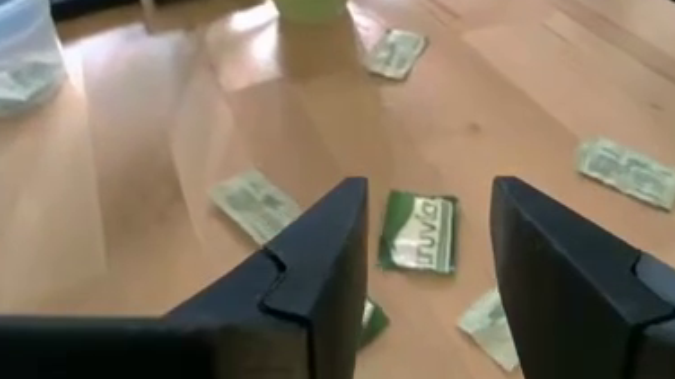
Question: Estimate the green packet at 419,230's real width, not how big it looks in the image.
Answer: 3.9 cm

